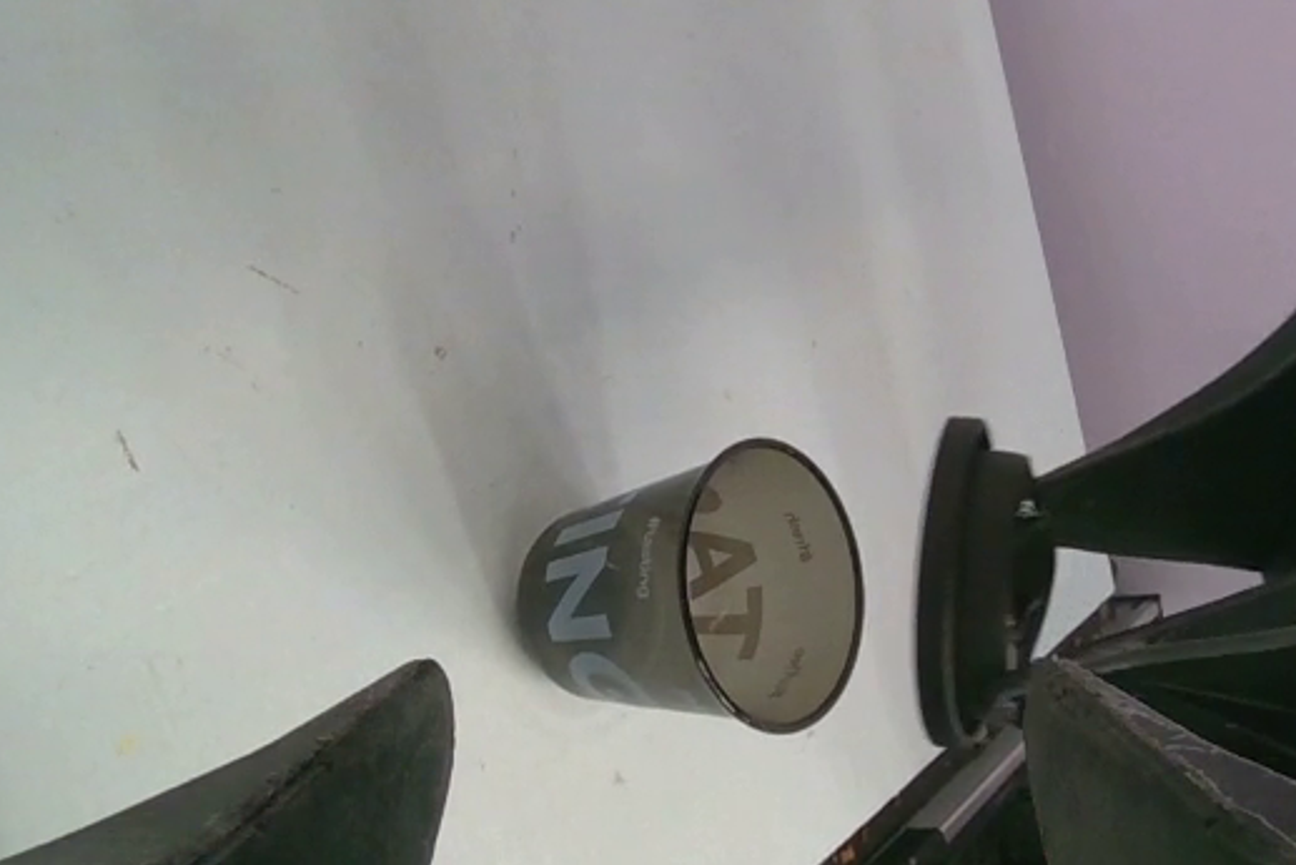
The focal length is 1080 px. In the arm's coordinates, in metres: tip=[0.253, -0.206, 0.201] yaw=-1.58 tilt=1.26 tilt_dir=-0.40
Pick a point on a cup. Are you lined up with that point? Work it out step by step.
Cup: pixel (685, 610)
Where the gripper would land if lowered straight down: (154, 723)
Gap right in the picture ≈ 0.097 m
Gap up in the picture ≈ 0.031 m
Picture right, in the arm's axes = (cos(yaw), sin(yaw)) = (cos(-1.58), sin(-1.58)) = (-0.009, -1.000)
Picture up, in the arm's axes = (-sin(yaw), cos(yaw)) = (1.000, -0.009)
Move = gap right * picture right + gap up * picture up = 0.097 * (-0.009, -1.000) + 0.031 * (1.000, -0.009) = (0.030, -0.097) m
New position = tip + move = (0.253, -0.206) + (0.030, -0.097) = (0.283, -0.303) m
Distance to move = sqrt(0.030^2 + (-0.097)^2) = 0.102 m
Lined up (within 0.02 m)? 0.102 >= 0.02, so no
